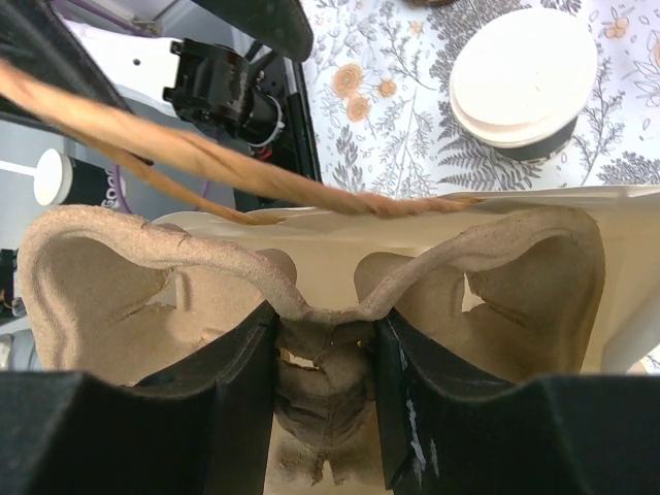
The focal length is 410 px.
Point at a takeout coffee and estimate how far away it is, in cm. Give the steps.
Position in the image: (524, 77)
Edges: (462, 49), (583, 106)
Apparent size = sqrt((583 - 462)**2 + (106 - 49)**2) = 134 px
True size ~ 8.7 cm
Distance = focal length * true size / apparent size = 410 * 8.7 / 134 = 26.6 cm
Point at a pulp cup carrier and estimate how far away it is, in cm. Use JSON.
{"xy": [322, 397], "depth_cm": 11.2}
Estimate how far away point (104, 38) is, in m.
0.379
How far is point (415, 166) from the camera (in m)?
0.412
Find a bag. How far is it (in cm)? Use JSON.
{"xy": [578, 222], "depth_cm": 11.7}
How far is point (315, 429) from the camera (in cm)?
11.6
